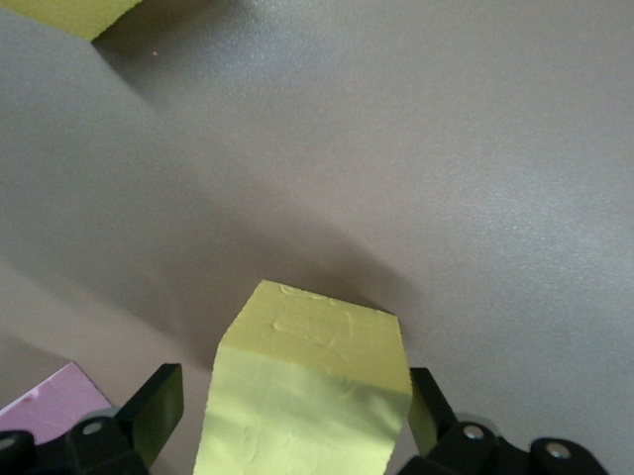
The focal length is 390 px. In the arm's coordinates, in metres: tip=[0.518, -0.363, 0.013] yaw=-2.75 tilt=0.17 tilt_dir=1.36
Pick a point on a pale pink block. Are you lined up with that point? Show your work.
Pale pink block: pixel (53, 406)
Going straight down, the gripper lands at: (296, 386)
Error right in the picture: about -0.116 m
Error up in the picture: about -0.016 m
Picture right, in the arm's axes = (cos(yaw), sin(yaw)) = (cos(-2.75), sin(-2.75)) = (-0.924, -0.382)
Picture up, in the arm's axes = (-sin(yaw), cos(yaw)) = (0.382, -0.924)
Move = error right * picture right + error up * picture up = -0.116 * (-0.924, -0.382) + (-0.016) * (0.382, -0.924) = (0.101, 0.059) m
Target = tip + move = (0.518, -0.363) + (0.101, 0.059) = (0.619, -0.304) m
Distance to move = sqrt(0.101^2 + 0.059^2) = 0.117 m
Lined up (within 0.02 m)? 0.117 >= 0.02, so no
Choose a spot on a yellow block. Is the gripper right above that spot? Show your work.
Yellow block: pixel (311, 388)
Going straight down, the gripper lands at: (296, 386)
Error right in the picture: about 0.012 m
Error up in the picture: about 0.025 m
Picture right, in the arm's axes = (cos(yaw), sin(yaw)) = (cos(-2.75), sin(-2.75)) = (-0.924, -0.382)
Picture up, in the arm's axes = (-sin(yaw), cos(yaw)) = (0.382, -0.924)
Move = error right * picture right + error up * picture up = 0.012 * (-0.924, -0.382) + 0.025 * (0.382, -0.924) = (-0.002, -0.028) m
Target = tip + move = (0.518, -0.363) + (-0.002, -0.028) = (0.516, -0.391) m
Distance to move = sqrt((-0.002)^2 + (-0.028)^2) = 0.028 m
Lined up (within 0.02 m)? 0.028 >= 0.02, so no
